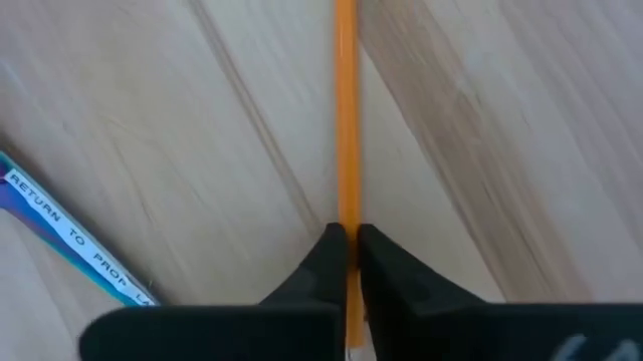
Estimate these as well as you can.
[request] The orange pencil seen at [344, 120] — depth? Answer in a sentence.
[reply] The depth of the orange pencil seen at [344, 120] is 0.107m.
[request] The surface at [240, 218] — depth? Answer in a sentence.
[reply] The depth of the surface at [240, 218] is 0.111m.
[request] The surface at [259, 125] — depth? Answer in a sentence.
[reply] The depth of the surface at [259, 125] is 0.111m.
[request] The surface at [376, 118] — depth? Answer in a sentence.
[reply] The depth of the surface at [376, 118] is 0.109m.
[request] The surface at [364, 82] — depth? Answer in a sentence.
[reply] The depth of the surface at [364, 82] is 0.109m.
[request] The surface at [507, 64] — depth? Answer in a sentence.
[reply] The depth of the surface at [507, 64] is 0.107m.
